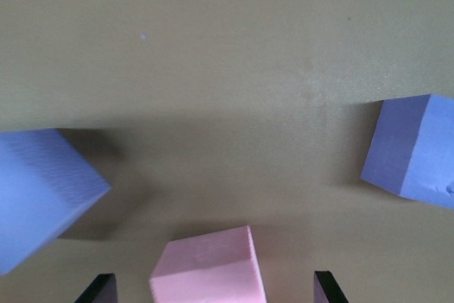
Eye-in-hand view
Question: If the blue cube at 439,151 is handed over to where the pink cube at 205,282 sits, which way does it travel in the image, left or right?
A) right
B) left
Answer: B) left

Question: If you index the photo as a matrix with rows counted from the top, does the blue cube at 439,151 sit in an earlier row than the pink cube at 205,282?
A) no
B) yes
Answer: B) yes

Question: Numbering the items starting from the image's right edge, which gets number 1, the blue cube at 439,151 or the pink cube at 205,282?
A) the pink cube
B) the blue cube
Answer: B) the blue cube

